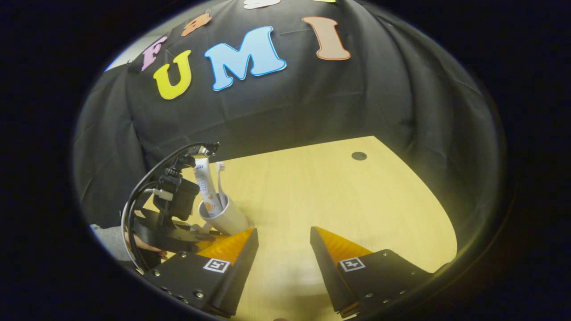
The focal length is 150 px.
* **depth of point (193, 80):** 48.0 centimetres
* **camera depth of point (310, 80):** 45.4 centimetres
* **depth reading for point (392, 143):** 57.2 centimetres
